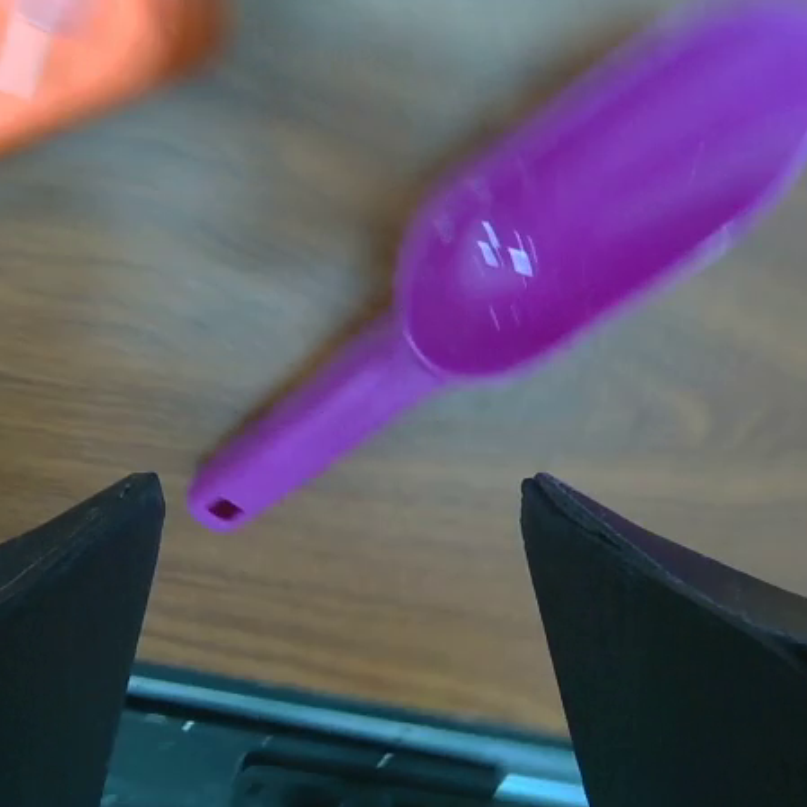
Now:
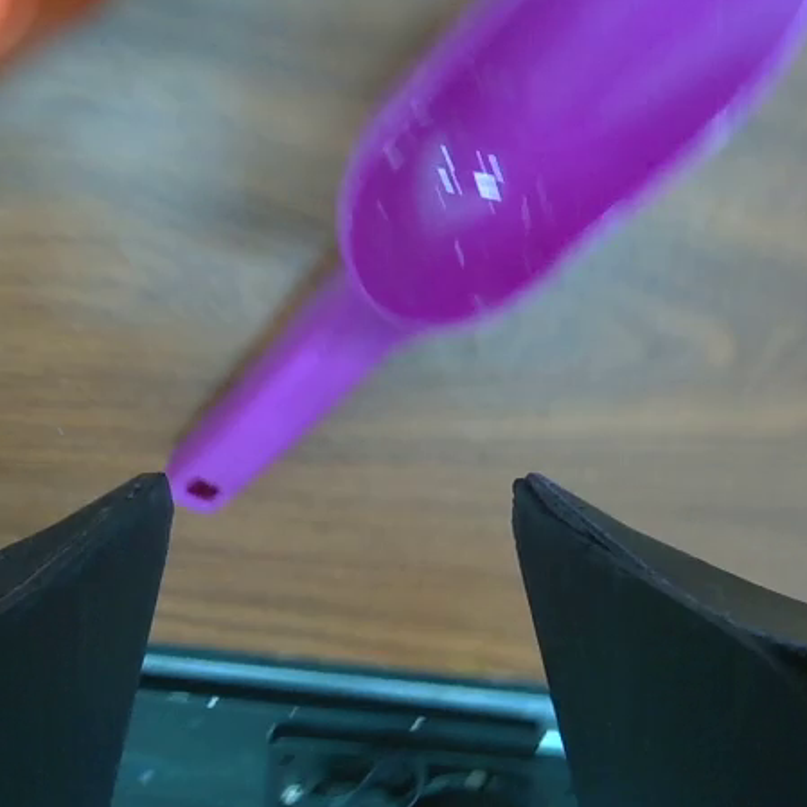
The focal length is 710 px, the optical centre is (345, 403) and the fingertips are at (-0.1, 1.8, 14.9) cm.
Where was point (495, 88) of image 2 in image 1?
[537, 184]
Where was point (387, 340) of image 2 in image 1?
[422, 385]
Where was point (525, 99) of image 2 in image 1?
[561, 196]
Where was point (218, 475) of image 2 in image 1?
[241, 497]
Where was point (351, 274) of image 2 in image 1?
[402, 323]
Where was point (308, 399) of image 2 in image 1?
[342, 432]
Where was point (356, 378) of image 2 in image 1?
[389, 417]
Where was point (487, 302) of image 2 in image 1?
[512, 362]
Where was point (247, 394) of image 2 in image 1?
[283, 422]
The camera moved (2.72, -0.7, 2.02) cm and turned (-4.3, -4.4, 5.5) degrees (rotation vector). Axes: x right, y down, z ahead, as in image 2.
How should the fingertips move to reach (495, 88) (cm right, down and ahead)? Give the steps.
Match in image 1: (537, 184)
Lens distortion: small
Without the rotation = (537, 184) rotated by (4.3, 4.4, -5.5) degrees = (577, 97)
Disparity in x = 577 − 495 = 82 px
Pixels from centre = 577 − 345 = 232 px
Depth = (focal length × move right − pixels from centre × move ahead) / disparity = (710 × 2.72 − 232 × 2.02) / 82 = (1931.2 − 468.64) / 82 = 1462.56 / 82 = 17.8 cm
Right of the camera = (x − centre x) × depth / focal length = (495 − 345) × 17.8 / 710 = 3.8 cm
Down from the camera = (y − centre y) × depth / focal length = (88 − 403) × 17.8 / 710 = -7.9 cm
From the fingertips = (right, down, depth) − fingertips = (3.8, -7.9, 17.8) − (-0.1, 1.8, 14.9) = (3.9, -9.7, 2.9) cm
Would the fingertips close on that exact spot? no
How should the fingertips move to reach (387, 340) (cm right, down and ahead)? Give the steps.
Match in image 1: (422, 385)
Lens distortion: small
Without the rotation = (422, 385) rotated by (4.3, 4.4, -5.5) degrees = (474, 321)
Disparity in x = 474 − 387 = 87 px
Pixels from centre = 474 − 345 = 129 px
Depth = (focal length × move right − pixels from centre × move ahead) / disparity = (710 × 2.72 − 129 × 2.02) / 87 = (1931.2 − 260.58) / 87 = 1670.62 / 87 = 19.2 cm
Right of the camera = (x − centre x) × depth / focal length = (387 − 345) × 19.2 / 710 = 1.1 cm
Down from the camera = (y − centre y) × depth / focal length = (340 − 403) × 19.2 / 710 = -1.7 cm
From the fingertips = (right, down, depth) − fingertips = (1.1, -1.7, 19.2) − (-0.1, 1.8, 14.9) = (1.2, -3.5, 4.3) cm
Would the fingertips close on that exact spot? no
